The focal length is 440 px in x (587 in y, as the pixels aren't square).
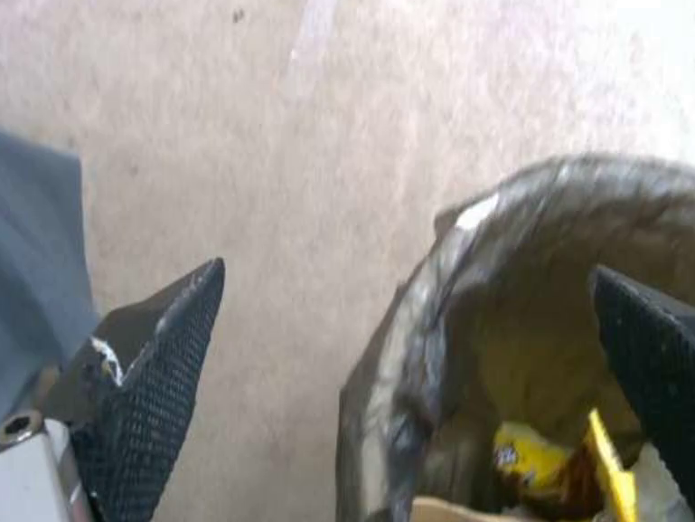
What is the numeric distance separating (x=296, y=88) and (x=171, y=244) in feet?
0.730

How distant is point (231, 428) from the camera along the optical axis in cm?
41.5

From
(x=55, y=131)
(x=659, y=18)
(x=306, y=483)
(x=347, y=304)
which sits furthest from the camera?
(x=659, y=18)

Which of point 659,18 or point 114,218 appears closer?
point 114,218

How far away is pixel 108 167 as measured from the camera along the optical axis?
1.739ft

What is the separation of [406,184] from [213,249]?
227mm

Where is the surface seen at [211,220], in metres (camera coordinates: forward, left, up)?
(0.502, 0.151, 0.034)

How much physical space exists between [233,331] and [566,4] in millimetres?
604

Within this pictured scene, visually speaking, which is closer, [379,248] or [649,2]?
[379,248]

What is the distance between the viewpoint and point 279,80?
590mm

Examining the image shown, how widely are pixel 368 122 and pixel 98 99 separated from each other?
0.345m

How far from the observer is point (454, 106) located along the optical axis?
57.8cm

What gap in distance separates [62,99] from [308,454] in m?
0.467

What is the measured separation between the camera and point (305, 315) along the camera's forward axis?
45.9 centimetres

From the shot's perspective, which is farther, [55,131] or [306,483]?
[55,131]

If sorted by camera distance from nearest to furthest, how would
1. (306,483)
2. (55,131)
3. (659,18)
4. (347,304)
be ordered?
(306,483), (347,304), (55,131), (659,18)

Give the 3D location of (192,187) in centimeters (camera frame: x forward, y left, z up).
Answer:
(51.9, 17.8, 6.3)

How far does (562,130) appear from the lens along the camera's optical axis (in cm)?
56.4

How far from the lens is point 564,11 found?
65.9cm

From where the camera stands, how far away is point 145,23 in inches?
24.87

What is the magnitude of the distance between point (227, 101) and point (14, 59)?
29.5 centimetres

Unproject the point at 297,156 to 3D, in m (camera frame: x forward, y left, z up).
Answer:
(0.540, 0.059, 0.095)

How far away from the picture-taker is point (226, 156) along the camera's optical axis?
538 millimetres
